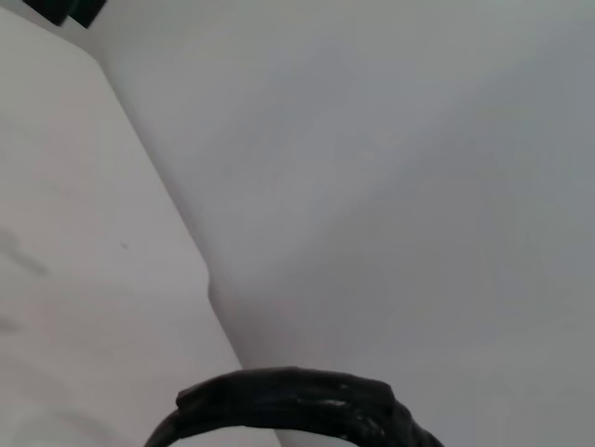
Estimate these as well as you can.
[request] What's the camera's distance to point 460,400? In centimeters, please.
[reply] 41.0
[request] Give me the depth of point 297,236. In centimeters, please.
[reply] 53.0
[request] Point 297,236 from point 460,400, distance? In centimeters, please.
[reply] 20.6
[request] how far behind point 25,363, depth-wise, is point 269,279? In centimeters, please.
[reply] 20.4
